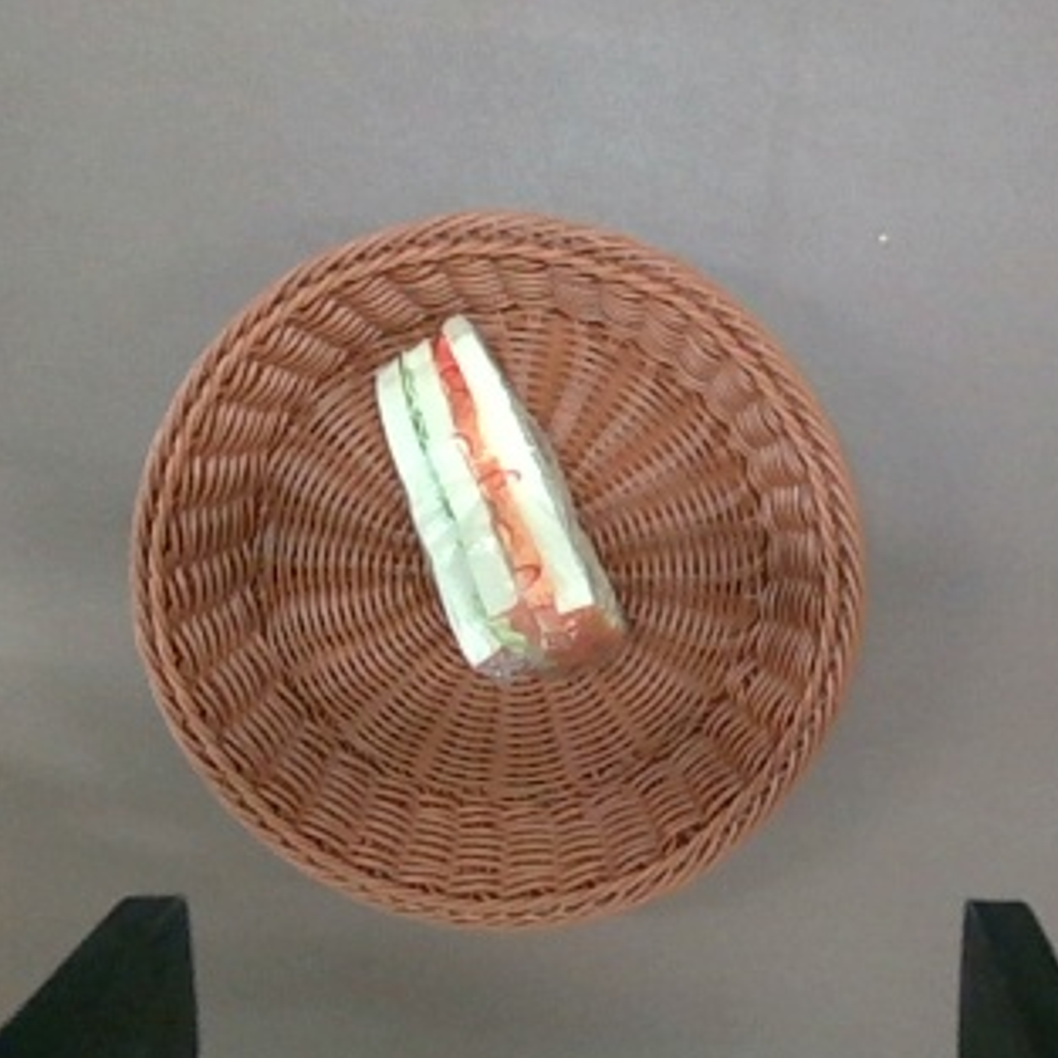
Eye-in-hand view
width check, the basket vs 60 centimetres: is it wider
Answer yes or no.
No
